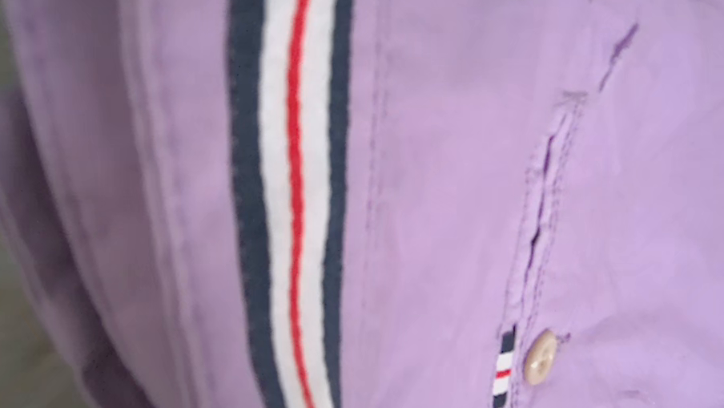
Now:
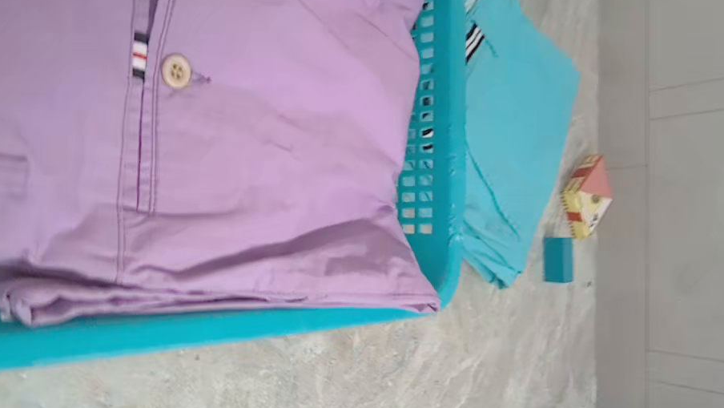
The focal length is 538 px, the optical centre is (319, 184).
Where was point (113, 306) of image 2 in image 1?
out of view
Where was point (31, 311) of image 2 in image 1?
out of view
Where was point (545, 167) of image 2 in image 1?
out of view
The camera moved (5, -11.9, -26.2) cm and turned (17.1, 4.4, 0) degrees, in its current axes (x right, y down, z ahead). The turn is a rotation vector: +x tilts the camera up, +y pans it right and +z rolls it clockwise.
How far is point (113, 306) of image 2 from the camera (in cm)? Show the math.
In image 1: out of view, so can't triangulate
Depth by eye ≈ 22.1 cm
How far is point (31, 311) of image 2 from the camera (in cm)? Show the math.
In image 1: out of view, so can't triangulate
Depth by eye ≈ 20.1 cm
